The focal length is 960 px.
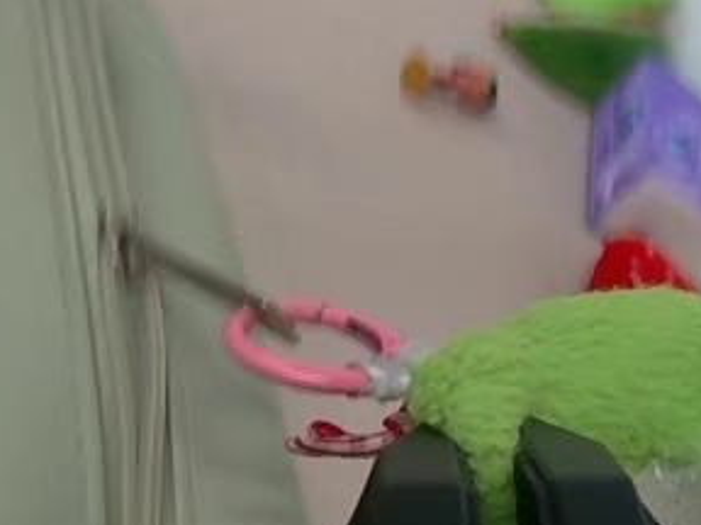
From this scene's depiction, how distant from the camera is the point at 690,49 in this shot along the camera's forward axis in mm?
734

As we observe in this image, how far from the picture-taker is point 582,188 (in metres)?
0.628

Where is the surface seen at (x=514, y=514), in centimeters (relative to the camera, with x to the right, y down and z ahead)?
(1.5, 2.3, 8.7)

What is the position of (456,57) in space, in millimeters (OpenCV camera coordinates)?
(69, -132, 635)

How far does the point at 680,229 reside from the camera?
605 mm

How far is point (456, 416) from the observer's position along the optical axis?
3.78 inches

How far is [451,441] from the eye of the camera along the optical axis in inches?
3.69

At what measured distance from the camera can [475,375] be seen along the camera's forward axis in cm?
10.3

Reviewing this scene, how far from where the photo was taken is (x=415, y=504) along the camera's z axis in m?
0.076

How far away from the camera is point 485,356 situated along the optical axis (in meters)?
0.106

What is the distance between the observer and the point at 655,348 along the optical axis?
11.0 centimetres

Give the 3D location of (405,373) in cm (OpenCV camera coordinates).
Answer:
(0.7, 1.5, 12.6)
